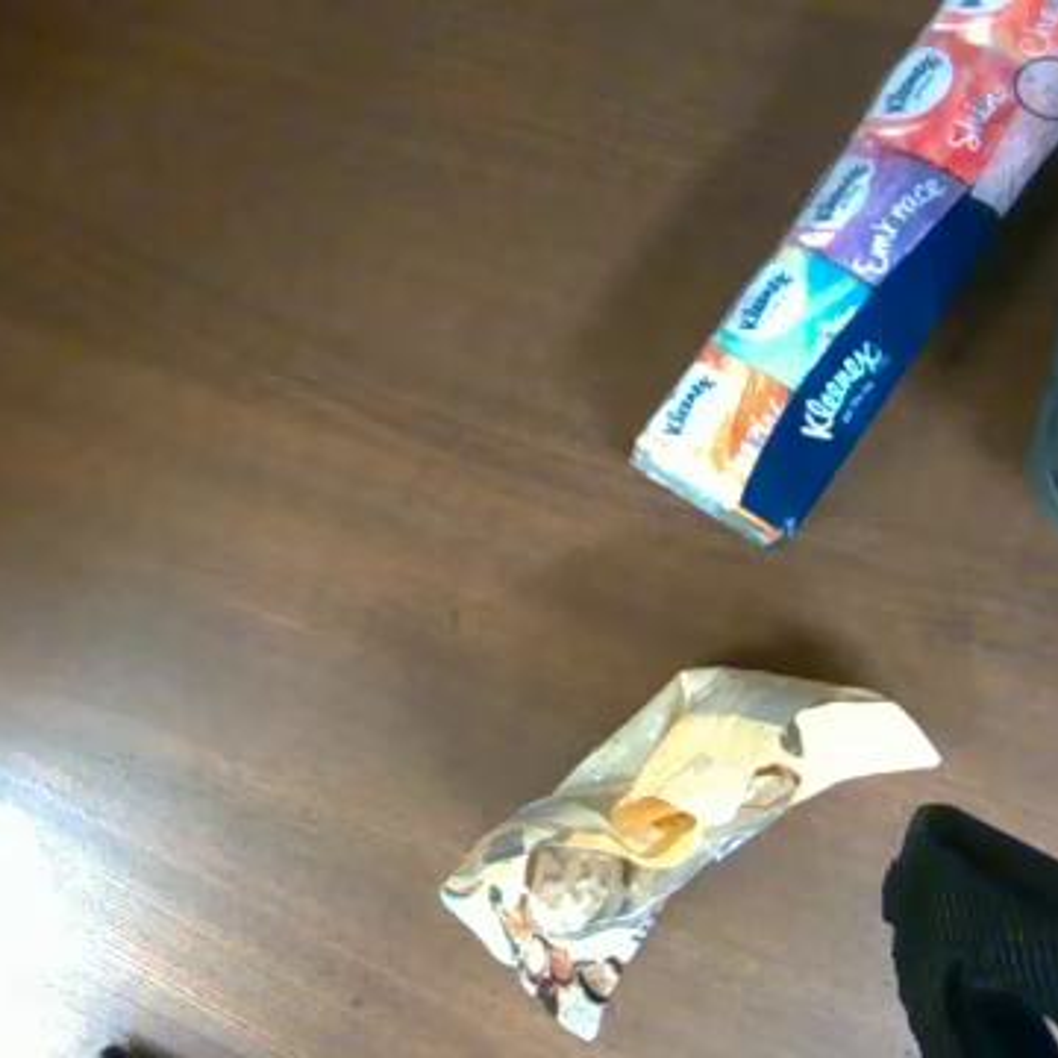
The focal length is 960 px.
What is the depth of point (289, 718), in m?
0.462
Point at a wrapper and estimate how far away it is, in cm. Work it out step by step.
Pixel: (747, 739)
Edges: (503, 962), (848, 688)
Span in pixels = √((848 − 503)² + (962 − 688)²) = 441 px
Actual span ≈ 17.4 cm
Distance from the camera = focal length × actual span / span in pixels = 960 × 17.4 / 441 = 37.9 cm
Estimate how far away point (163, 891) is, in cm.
46.2
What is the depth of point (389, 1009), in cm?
43.6
